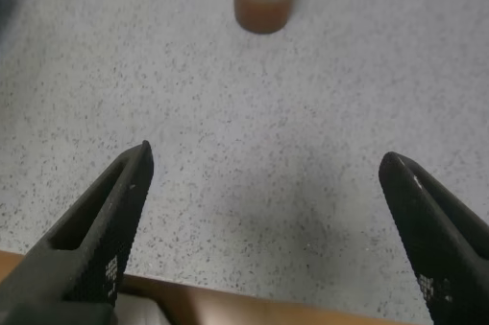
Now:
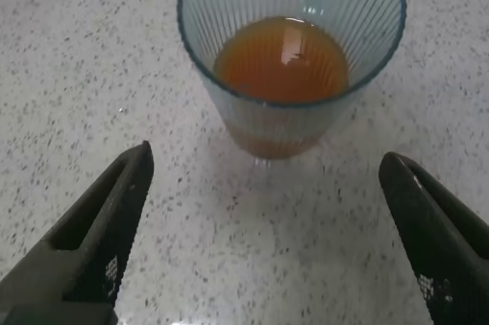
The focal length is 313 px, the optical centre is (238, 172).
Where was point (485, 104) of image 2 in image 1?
[368, 13]
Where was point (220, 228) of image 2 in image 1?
[233, 64]
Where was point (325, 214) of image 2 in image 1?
[288, 58]
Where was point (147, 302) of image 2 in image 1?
[194, 97]
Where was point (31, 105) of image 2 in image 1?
[122, 9]
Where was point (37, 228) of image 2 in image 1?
[129, 65]
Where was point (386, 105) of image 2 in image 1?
[319, 13]
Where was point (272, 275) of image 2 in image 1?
[261, 84]
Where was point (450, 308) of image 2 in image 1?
on the gripper
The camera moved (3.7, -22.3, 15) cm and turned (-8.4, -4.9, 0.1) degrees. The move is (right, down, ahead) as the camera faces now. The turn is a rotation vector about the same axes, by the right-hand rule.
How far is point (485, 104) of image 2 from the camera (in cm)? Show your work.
In image 1: (368, 13)
Lens distortion: small
Without the rotation = (368, 13) rotated by (8.4, 4.9, -0.1) degrees = (415, -59)
Parallax in y = -59 − 104 = -163 px
Pixels from centre = -59 − 172 = -231 px
Depth = (focal length × move down − pixels from centre × move ahead) ÷ parallax = (313 × (-22.3) − (-231) × 15) ÷ (-163) = (-6979.9 − (-3465)) ÷ (-163) = -3514.9 ÷ (-163) = 21.6 cm
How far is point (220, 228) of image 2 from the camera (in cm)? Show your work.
In image 1: (233, 64)
Lens distortion: small
Without the rotation = (233, 64) rotated by (8.4, 4.9, -0.1) degrees = (260, 9)
Parallax in y = 9 − 228 = -219 px
Pixels from centre = 9 − 172 = -163 px
Depth = (focal length × move down − pixels from centre × move ahead) ÷ parallax = (313 × (-22.3) − (-163) × 15) ÷ (-219) = (-6979.9 − (-2445)) ÷ (-219) = -4534.9 ÷ (-219) = 20.7 cm
